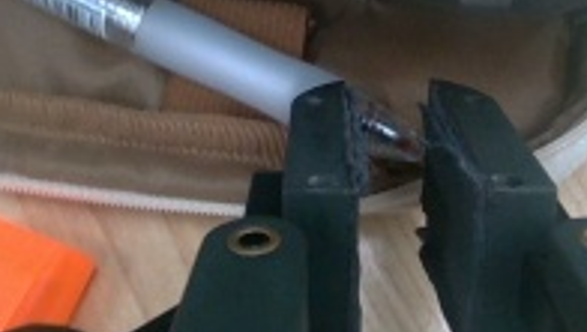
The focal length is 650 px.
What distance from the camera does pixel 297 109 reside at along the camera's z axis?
88 mm

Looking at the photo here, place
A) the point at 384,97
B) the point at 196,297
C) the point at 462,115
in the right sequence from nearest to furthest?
the point at 196,297 → the point at 462,115 → the point at 384,97

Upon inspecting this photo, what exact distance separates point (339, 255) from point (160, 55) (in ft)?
0.161

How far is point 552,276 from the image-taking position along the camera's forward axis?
0.066 m

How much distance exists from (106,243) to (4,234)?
0.061 feet

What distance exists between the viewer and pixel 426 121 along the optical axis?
92mm

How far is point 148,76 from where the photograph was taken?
0.124 metres

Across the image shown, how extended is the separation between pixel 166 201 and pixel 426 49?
0.178ft

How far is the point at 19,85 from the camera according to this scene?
0.129 m

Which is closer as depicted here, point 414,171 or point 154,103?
point 414,171

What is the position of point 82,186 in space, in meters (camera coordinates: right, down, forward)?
(-0.039, 0.004, 0.123)

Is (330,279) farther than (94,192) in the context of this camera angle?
No

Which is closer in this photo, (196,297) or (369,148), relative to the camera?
(196,297)

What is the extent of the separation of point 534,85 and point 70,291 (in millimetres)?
88

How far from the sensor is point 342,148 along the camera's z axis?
77 millimetres

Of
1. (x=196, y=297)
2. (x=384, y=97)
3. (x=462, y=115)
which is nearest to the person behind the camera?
(x=196, y=297)

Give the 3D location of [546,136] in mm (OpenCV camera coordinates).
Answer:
(40, -5, 100)

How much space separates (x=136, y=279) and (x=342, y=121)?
0.060m

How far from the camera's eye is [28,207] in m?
0.129

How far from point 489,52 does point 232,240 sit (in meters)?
0.065

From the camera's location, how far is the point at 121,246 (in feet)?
0.414

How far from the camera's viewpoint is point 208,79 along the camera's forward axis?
4.04 inches

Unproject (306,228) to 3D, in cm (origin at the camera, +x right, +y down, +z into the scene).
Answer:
(0.2, 0.7, 7.0)
